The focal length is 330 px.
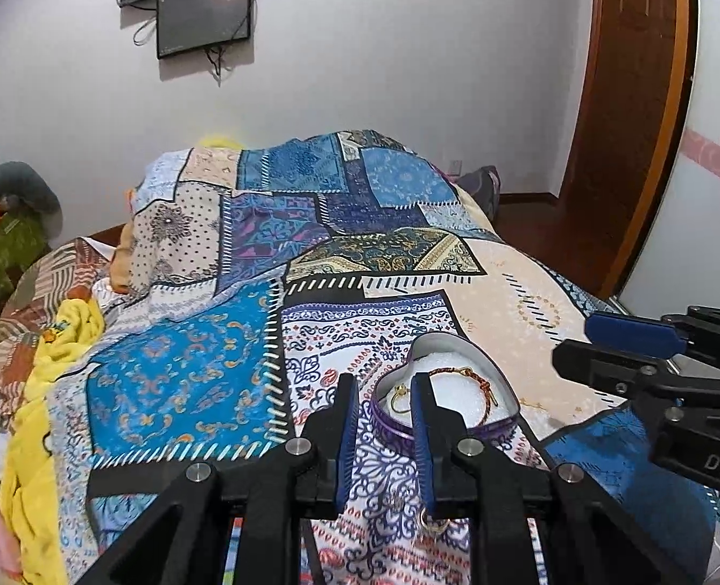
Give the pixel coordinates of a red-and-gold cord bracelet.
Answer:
[469,373]

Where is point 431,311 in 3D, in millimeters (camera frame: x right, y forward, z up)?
(70, 321, -18)

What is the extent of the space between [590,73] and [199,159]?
2107 mm

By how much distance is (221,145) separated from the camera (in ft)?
4.184

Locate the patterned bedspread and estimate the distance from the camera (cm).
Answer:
(197, 363), 26.9 cm

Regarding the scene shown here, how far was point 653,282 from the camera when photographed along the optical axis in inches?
33.08

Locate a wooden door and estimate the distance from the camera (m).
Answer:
(633, 88), 1.031 m

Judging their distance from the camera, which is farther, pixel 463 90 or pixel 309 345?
pixel 463 90

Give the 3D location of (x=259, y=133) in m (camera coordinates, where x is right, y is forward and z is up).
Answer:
(-0.457, 1.300, 0.703)

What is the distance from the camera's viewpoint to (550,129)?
1.648 meters

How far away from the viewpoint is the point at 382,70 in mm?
1254

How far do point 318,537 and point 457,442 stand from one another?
15.2 centimetres

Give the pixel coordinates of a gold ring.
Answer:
[431, 521]

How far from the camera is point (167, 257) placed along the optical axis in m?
0.493

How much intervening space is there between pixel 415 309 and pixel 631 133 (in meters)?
1.801

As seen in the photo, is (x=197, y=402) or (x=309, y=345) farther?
(x=309, y=345)

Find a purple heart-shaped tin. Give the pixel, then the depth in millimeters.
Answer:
(485,427), 182 millimeters

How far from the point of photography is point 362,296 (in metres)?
0.330

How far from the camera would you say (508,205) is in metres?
1.919

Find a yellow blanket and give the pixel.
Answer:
[46, 384]

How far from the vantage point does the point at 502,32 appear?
1.195 metres

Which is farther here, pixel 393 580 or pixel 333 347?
pixel 333 347

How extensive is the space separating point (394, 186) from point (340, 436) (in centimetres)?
71.1
